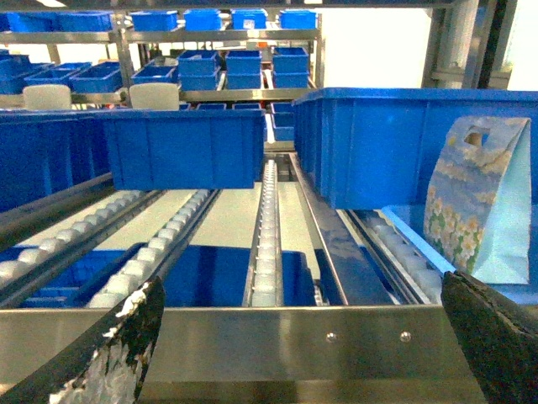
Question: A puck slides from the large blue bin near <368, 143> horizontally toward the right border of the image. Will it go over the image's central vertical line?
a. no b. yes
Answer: a. no

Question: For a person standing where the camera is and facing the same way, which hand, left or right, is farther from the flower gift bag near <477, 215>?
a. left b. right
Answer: a. left

